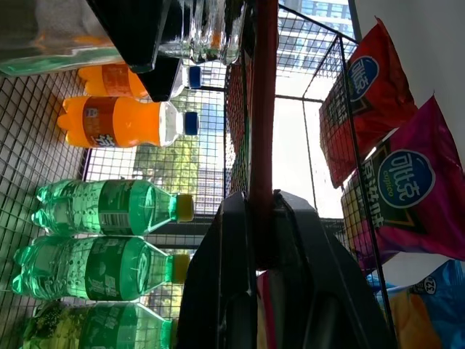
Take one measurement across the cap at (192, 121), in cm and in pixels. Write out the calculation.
Real span ≈ 2.9 cm
Opposite edges: (192, 111), (192, 135)
Apparent span = 135 − 111 = 24 px
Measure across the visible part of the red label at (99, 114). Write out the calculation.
Real span ≈ 5.6 cm
Opposite edges: (99, 97), (100, 147)
Apparent span = √((100 − 99)² + (147 − 97)²) = 50 px
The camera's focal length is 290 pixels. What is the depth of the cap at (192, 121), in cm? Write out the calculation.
Distance from the camera = focal length × real span / apparent span = 290 × 2.9 / 24 = 35.0 cm
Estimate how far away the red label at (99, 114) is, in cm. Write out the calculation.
Distance from the camera = focal length × real span / apparent span = 290 × 5.6 / 50 = 32.5 cm
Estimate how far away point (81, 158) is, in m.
0.40
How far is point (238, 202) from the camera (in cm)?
8.4
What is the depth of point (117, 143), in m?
0.32
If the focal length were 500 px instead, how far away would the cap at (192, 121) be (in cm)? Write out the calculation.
Distance from the camera = focal length × real span / apparent span = 500 × 2.9 / 24 = 60.4 cm
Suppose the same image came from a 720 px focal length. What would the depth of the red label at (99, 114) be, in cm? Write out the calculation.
Distance from the camera = focal length × real span / apparent span = 720 × 5.6 / 50 = 80.6 cm
